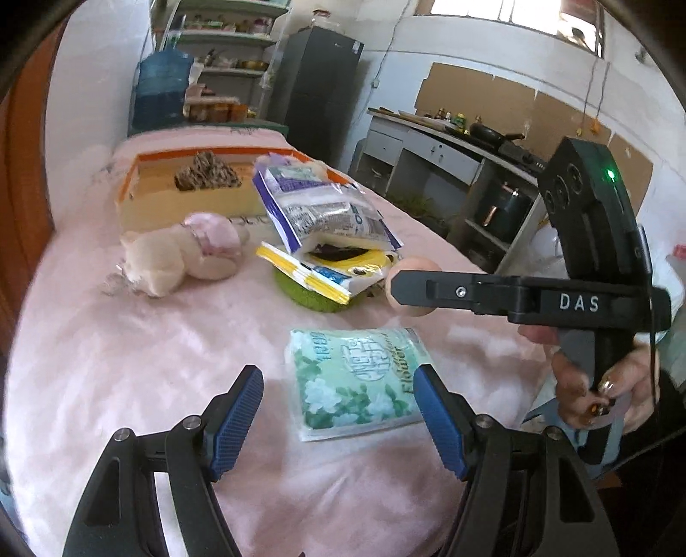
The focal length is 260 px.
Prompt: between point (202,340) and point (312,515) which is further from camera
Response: point (202,340)

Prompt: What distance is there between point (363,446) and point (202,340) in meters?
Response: 0.105m

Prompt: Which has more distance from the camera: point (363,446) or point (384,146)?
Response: point (384,146)

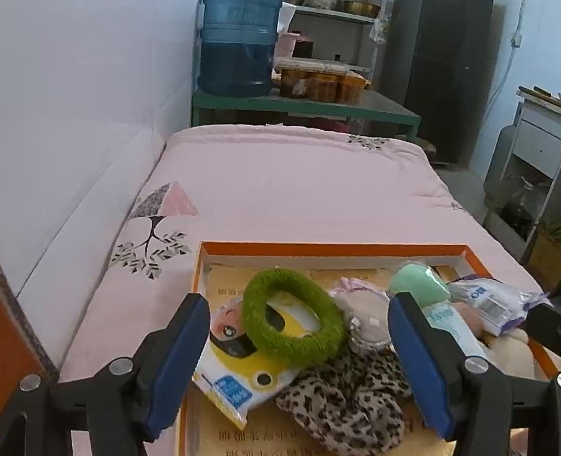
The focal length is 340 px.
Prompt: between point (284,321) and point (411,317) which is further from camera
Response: point (284,321)

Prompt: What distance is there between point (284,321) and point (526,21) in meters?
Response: 2.492m

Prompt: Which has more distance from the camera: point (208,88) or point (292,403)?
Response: point (208,88)

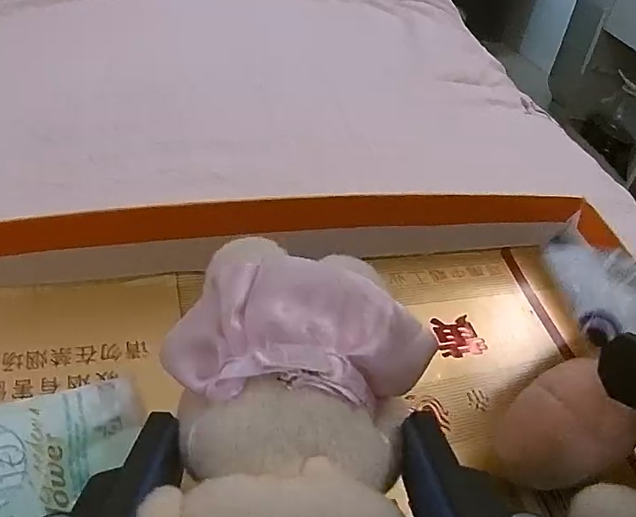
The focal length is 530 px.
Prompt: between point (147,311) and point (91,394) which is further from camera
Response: point (147,311)

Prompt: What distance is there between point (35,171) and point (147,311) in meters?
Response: 0.114m

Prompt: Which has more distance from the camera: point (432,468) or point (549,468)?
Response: point (549,468)

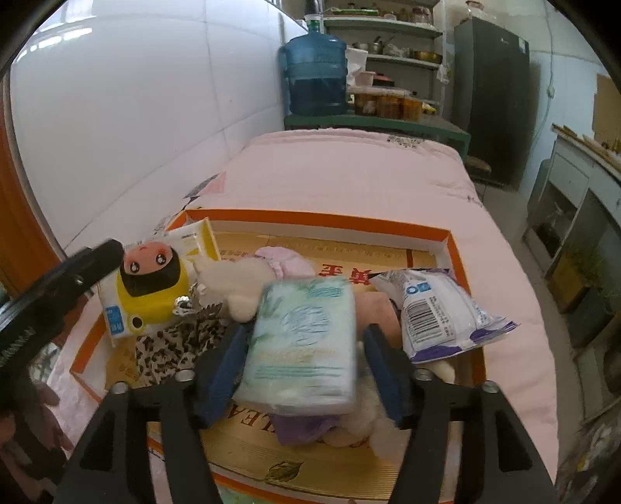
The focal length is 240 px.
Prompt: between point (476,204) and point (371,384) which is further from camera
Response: point (476,204)

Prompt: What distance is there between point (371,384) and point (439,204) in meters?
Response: 0.299m

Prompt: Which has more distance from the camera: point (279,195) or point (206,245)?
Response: point (279,195)

